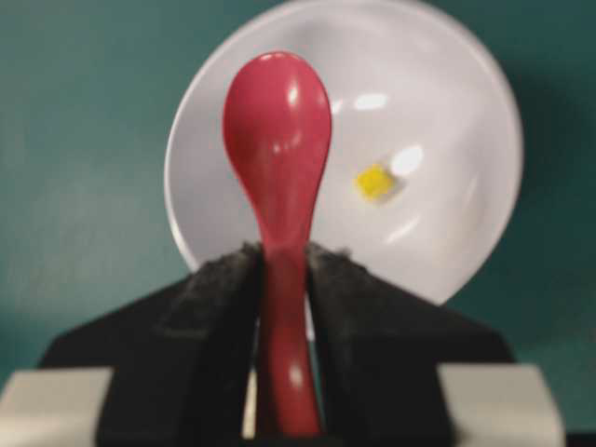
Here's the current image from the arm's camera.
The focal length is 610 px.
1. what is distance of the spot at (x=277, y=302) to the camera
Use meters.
0.155 meters
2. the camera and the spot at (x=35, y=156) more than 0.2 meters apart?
yes
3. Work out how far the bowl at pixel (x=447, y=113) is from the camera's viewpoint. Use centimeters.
27.8 centimeters
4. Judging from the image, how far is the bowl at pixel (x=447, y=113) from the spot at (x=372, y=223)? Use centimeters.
6.1 centimeters
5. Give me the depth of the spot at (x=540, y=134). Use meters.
0.289 meters
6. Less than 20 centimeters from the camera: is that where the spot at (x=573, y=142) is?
no
